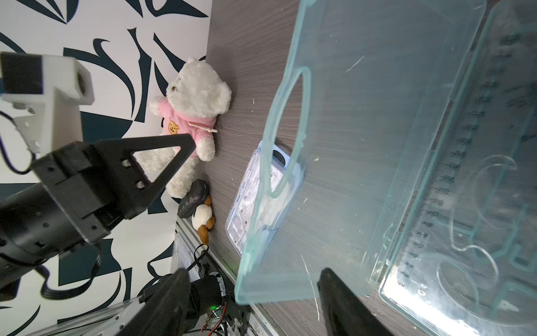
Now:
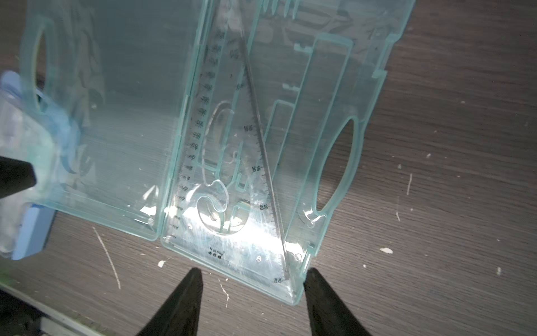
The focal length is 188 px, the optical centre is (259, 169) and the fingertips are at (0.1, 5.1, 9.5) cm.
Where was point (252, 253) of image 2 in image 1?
out of view
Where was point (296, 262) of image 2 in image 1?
out of view
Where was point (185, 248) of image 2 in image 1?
[413, 312]
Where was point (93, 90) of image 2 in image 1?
[318, 146]
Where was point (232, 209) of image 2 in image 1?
[499, 288]
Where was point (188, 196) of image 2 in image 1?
[423, 255]
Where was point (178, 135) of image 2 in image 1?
[411, 189]
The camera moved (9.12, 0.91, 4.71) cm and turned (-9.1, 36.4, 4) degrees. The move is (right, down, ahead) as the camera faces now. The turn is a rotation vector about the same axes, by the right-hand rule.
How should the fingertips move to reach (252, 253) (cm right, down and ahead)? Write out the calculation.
Match in image 1: out of view, so can't triangulate
Depth: about 18.3 cm
Right of the camera: about -0.7 cm
Down from the camera: about 7.6 cm
Offset = (right, down, depth) - fingertips = (-0.7, 7.6, 18.3) - (0.1, 5.1, 9.5) = (-0.8, 2.5, 8.8) cm
Would closing now pinch that exact spot? no
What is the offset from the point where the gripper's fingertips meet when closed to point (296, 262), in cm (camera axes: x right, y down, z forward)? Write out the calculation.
Match in image 1: out of view, so can't triangulate
Depth: about 17.9 cm
Right of the camera: about 3.5 cm
Down from the camera: about 8.3 cm
Offset = (right, down, depth) - fingertips = (3.5, 8.3, 17.9) - (0.1, 5.1, 9.5) = (3.4, 3.2, 8.4) cm
Would closing now pinch that exact spot? no
